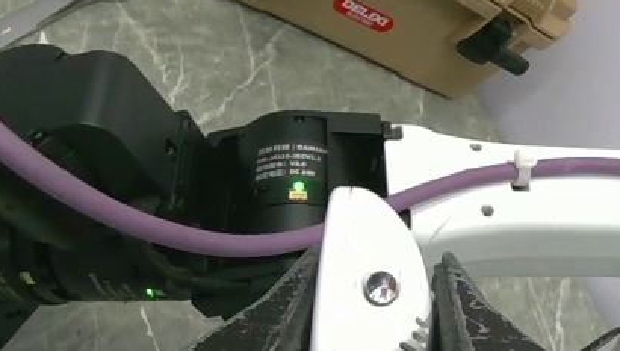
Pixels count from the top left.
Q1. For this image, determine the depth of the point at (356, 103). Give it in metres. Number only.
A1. 0.754

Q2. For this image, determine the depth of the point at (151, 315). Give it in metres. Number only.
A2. 0.484

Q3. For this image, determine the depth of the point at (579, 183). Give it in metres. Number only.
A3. 0.272

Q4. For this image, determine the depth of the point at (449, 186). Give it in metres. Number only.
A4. 0.262

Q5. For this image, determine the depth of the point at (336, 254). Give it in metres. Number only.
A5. 0.108

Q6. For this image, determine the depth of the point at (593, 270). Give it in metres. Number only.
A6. 0.284

